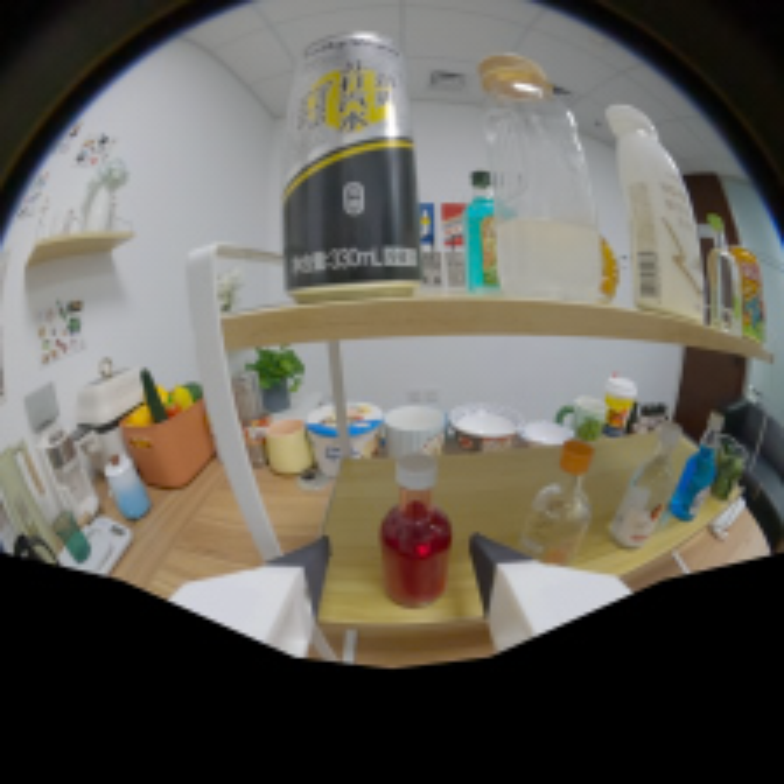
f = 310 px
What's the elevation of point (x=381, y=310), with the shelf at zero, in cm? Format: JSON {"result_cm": 16.6}
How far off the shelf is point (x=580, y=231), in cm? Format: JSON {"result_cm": 20.0}
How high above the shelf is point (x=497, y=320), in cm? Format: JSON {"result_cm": 16.3}
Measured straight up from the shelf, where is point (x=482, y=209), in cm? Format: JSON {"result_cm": 23.5}
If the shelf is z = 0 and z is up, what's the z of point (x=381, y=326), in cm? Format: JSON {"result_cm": 16.2}
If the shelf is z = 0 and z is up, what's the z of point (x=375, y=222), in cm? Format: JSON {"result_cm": 19.6}
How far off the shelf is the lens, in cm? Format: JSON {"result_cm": 17.2}
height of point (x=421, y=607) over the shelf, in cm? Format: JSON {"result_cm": 0.0}
